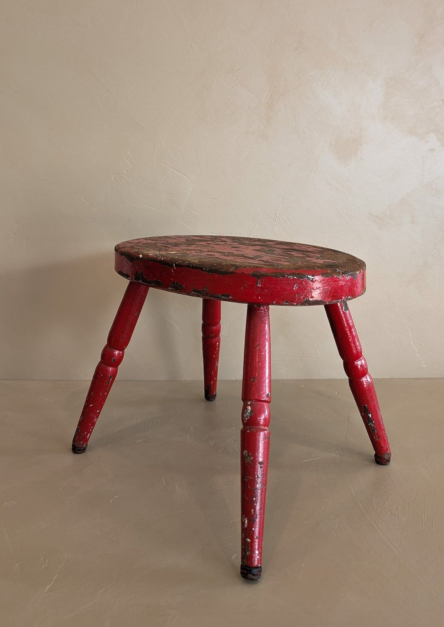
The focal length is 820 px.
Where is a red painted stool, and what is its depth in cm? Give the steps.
Location: (258, 291)
Opposite edges: (190, 236), (260, 574)
Span in the image = √((260 - 190)² + (574 - 236)²) = 345 px
True span ≈ 40.0 cm
Depth = focal length × true span / span in the image = 820 × 40.0 / 345 = 95.1 cm
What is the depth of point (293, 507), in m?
1.021
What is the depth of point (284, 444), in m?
1.194
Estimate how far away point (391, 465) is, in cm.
114.0
